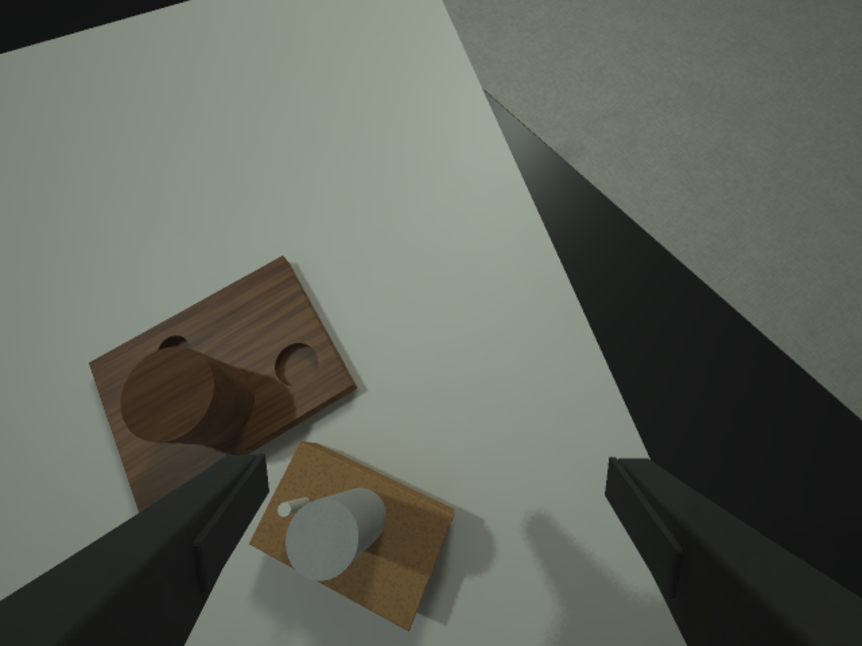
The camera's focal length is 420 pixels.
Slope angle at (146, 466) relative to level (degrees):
0 deg
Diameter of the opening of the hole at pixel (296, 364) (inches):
1 inch
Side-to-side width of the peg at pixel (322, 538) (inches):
1 inch
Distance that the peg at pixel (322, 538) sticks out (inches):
2 inches
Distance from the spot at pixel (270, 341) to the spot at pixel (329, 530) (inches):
5 inches
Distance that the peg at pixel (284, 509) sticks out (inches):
1 inch
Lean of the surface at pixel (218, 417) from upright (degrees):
0 deg
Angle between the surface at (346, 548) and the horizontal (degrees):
1 deg
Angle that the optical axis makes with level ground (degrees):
72 deg
